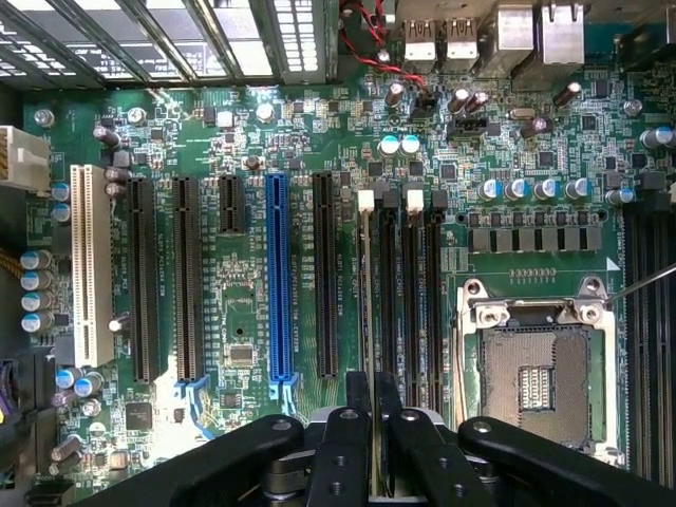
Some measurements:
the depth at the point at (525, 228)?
Approx. 187 mm
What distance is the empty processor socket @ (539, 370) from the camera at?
Approx. 190 mm
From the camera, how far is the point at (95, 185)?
Approx. 176 mm
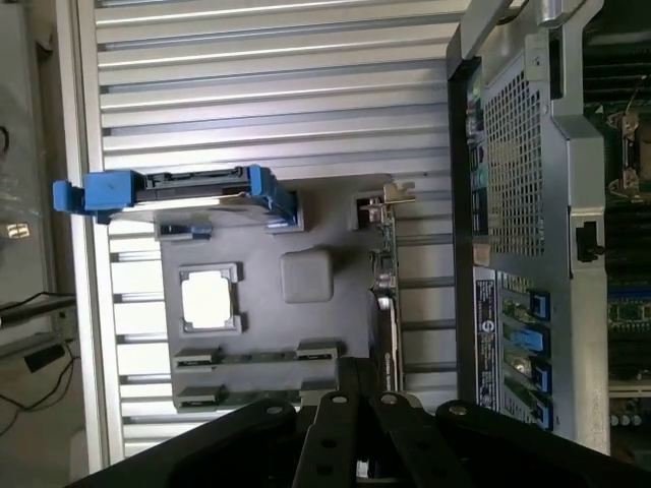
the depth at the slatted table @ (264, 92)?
Approx. 374 mm
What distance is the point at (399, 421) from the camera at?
Approx. 96 mm
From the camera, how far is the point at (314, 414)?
Approx. 107 mm
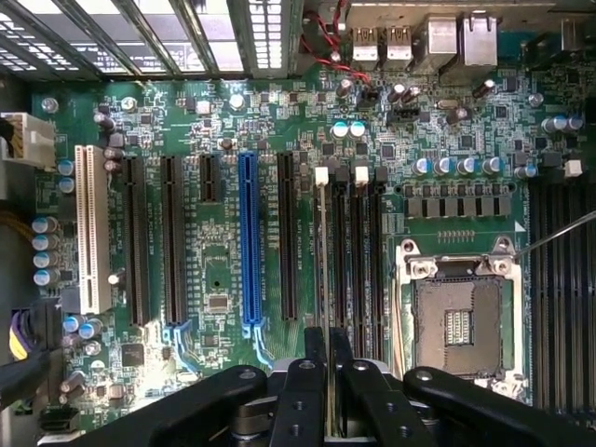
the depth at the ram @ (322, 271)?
Approx. 202 mm
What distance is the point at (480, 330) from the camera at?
Approx. 208 mm
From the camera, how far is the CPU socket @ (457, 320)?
Approx. 207 mm
